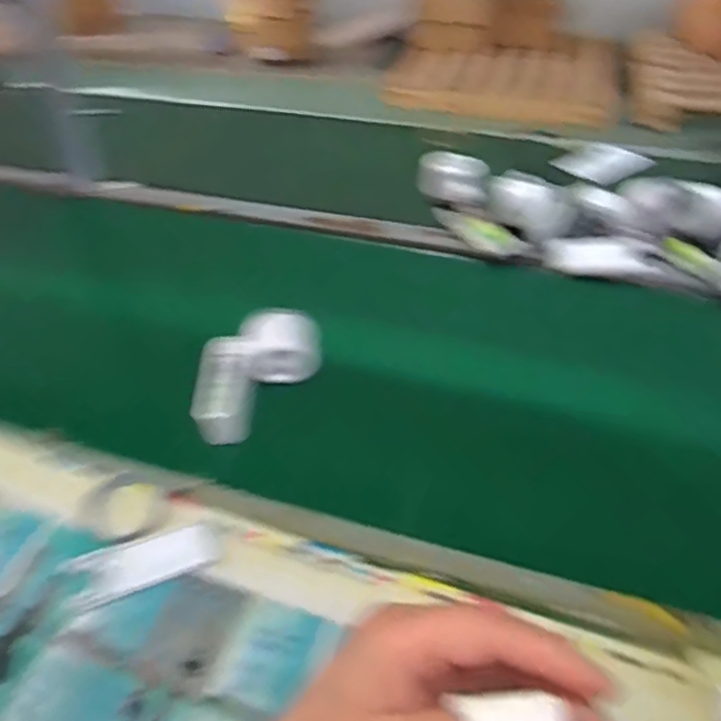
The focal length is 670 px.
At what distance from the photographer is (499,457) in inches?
30.09

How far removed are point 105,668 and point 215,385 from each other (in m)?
0.235

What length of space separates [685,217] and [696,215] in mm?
13

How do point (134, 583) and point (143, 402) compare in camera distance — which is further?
point (143, 402)

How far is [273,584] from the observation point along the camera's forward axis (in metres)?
0.513

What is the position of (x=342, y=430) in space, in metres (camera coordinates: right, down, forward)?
(-0.023, 0.078, 0.821)

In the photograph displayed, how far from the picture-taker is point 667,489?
663mm

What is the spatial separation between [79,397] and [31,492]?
23.5 cm

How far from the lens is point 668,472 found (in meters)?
0.667

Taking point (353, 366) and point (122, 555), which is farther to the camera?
point (353, 366)

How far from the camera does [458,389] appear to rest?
792mm

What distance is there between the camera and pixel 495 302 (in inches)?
31.19

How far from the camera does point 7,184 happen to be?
97.4cm

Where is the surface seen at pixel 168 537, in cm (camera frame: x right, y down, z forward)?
(-14.9, 13.3, 53.9)

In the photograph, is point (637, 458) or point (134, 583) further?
point (637, 458)

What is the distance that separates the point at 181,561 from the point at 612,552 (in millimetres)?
401

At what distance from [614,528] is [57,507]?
1.661ft

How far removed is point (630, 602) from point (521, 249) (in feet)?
1.430

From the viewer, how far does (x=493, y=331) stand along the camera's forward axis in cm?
78.8

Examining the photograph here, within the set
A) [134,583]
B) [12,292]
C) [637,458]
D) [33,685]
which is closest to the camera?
[33,685]

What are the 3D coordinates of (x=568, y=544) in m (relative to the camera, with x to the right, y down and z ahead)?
(0.205, 0.176, 0.698)

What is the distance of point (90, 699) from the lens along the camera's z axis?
0.465 metres

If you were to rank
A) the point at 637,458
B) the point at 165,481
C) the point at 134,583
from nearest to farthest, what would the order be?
the point at 134,583 < the point at 165,481 < the point at 637,458
